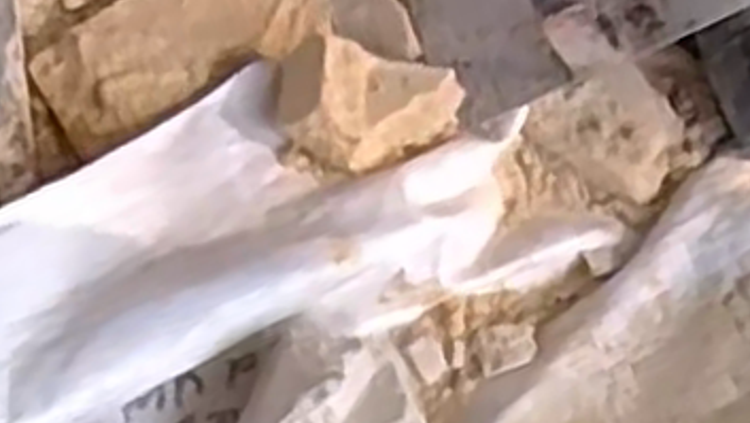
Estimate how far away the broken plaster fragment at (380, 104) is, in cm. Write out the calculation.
Edges: (273, 105), (462, 105)
Real size ≈ 8.7 cm
Apparent size = 462 − 273 = 189 px
Focal length ≈ 1440 px
Depth = focal length × real size / apparent size = 1440 × 8.7 / 189 = 66.3 cm
